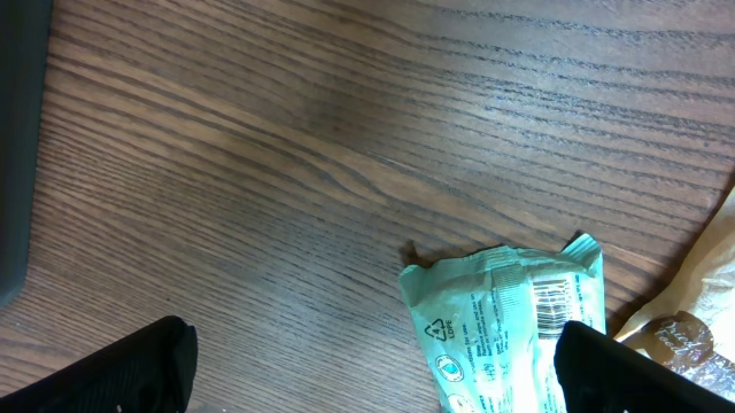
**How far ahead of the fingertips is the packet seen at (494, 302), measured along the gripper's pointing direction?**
4.8cm or so.

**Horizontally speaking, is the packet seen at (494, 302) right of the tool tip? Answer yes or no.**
yes

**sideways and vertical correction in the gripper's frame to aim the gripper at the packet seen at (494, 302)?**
Move 5.2cm to the right and 2.9cm down.

